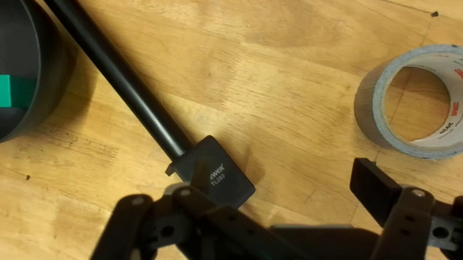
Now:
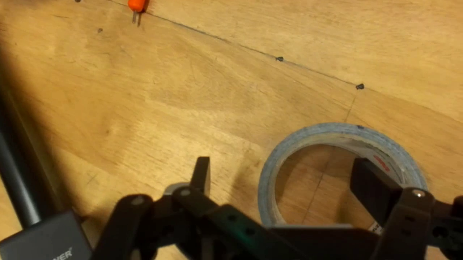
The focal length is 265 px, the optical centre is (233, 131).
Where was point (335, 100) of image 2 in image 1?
[413, 28]
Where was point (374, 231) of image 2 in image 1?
[448, 128]
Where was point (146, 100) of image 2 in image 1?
[241, 42]
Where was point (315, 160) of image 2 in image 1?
[397, 80]
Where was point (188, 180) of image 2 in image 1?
[289, 108]
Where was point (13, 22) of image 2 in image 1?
out of view
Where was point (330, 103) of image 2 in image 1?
[409, 31]
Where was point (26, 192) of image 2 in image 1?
[166, 128]
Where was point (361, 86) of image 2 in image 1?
[436, 14]
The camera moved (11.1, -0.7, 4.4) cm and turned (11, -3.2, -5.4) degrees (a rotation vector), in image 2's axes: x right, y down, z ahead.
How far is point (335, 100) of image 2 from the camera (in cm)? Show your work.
Same point in image 1: (413, 28)
Lens distortion: small
Corrected for the turn = (413, 28) rotated by (-11, 3.2, 5.4) degrees = (433, 98)
Parallax in x = 433 − 335 = 98 px
Pixels from centre = 433 − 233 = 200 px
Depth = (focal length × move right − pixels from centre × move ahead) / parallax = (265 × 11.1 − 200 × 4.4) / 98 = (2941.5 − 880) / 98 = 2061.5 / 98 = 21.0 cm
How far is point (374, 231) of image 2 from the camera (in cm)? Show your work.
Same point in image 1: (448, 128)
Lens distortion: small
Corrected for the turn = (448, 128) rotated by (-11, 3.2, 5.4) degrees = (476, 203)
Parallax in x = 476 − 374 = 102 px
Pixels from centre = 476 − 233 = 243 px
Depth = (focal length × move right − pixels from centre × move ahead) / parallax = (265 × 11.1 − 243 × 4.4) / 102 = (2941.5 − 1069.2) / 102 = 1872.3 / 102 = 18.4 cm
